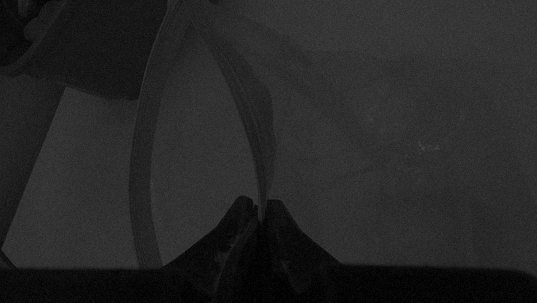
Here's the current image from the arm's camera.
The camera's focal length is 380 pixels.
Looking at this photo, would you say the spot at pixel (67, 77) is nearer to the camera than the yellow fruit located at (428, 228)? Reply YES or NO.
NO.

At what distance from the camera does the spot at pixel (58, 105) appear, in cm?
Approximately 69.9 cm.

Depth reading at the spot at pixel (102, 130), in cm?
Approximately 57.5 cm.

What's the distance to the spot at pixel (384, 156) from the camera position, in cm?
Approximately 33.2 cm.

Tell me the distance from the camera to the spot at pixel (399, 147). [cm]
Approximately 32.9 cm.

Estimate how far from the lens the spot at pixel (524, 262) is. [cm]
Approximately 27.6 cm.

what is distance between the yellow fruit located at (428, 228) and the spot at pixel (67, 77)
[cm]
Approximately 40.8 cm.

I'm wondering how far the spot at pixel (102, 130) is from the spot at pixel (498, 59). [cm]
Approximately 51.4 cm.

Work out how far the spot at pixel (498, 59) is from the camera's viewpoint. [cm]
Approximately 31.7 cm.

